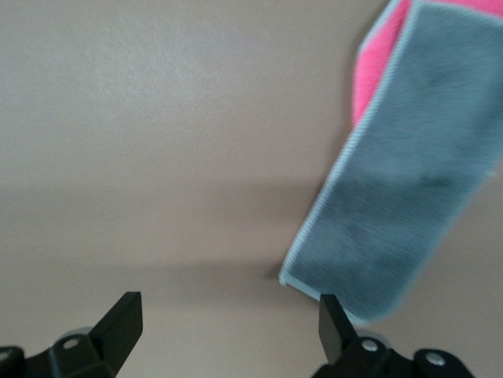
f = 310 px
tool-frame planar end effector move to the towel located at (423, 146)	0.13 metres to the right / 0.08 metres up
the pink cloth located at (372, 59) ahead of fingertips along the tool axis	0.06 metres
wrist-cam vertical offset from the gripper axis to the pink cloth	0.14 metres up
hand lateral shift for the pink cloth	0.09 metres to the right
